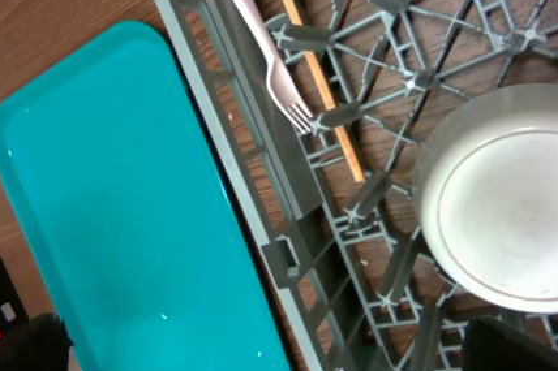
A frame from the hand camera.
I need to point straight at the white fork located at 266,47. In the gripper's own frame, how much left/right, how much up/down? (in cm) You'd move 0.1 cm left and 3.5 cm up.
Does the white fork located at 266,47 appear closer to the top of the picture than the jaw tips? Yes.
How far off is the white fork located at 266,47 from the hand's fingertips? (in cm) 23.7 cm in a straight line.
